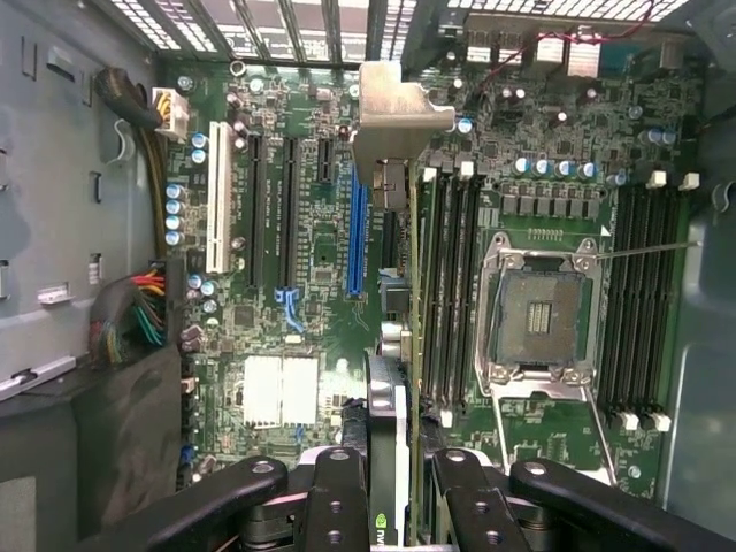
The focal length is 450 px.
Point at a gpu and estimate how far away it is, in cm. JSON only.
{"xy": [389, 449], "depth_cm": 12.9}
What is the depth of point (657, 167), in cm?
27.4
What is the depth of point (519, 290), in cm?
27.9
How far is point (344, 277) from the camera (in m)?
0.277
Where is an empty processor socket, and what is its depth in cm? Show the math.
Position in the image: (542, 305)
Edge pixels: (535, 363), (543, 271)
Size in the image = √((543 − 535)² + (363 − 271)²) = 92 px
Real size ≈ 5.8 cm
Distance from the camera = focal length × real size / size in the image = 450 × 5.8 / 92 = 28.4 cm
